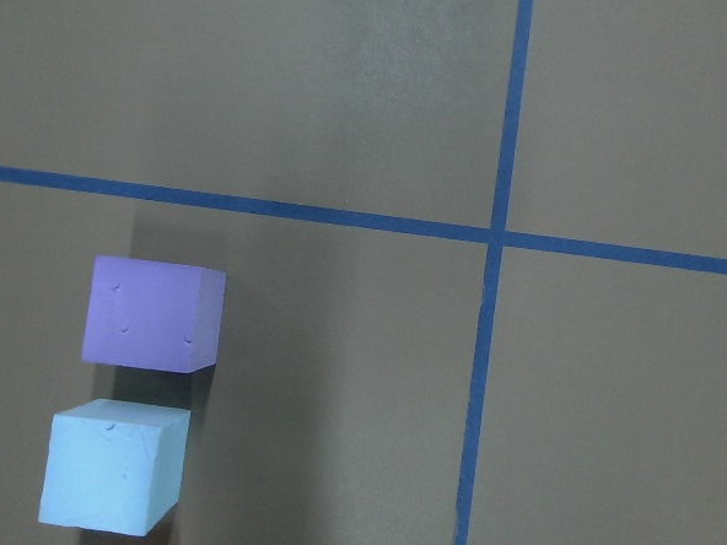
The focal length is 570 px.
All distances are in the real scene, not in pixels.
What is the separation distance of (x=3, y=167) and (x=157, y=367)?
19.2 centimetres

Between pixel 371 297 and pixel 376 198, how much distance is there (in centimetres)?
6.7

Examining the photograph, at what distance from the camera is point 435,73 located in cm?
38.5

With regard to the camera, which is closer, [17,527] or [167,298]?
[167,298]

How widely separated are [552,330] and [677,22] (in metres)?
0.227

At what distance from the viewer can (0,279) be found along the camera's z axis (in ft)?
1.237

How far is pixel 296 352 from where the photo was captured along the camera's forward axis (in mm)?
374

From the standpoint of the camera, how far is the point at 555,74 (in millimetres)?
385

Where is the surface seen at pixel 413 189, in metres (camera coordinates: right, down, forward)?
(0.033, -0.056, 0.380)

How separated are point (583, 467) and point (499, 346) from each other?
9.5cm

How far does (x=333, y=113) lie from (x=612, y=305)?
22.5 cm

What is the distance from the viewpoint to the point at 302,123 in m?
0.383

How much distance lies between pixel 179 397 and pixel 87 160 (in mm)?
172

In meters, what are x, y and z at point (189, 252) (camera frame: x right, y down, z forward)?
(-0.116, -0.014, 0.378)

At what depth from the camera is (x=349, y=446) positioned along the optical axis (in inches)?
14.59

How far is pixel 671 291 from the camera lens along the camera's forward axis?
377 millimetres

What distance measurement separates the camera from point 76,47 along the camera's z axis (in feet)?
1.265

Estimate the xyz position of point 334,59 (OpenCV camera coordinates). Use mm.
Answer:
(-20, -145, 385)

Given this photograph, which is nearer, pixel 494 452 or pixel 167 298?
pixel 167 298

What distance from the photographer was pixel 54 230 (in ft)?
1.243

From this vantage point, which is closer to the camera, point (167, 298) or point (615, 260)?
point (167, 298)
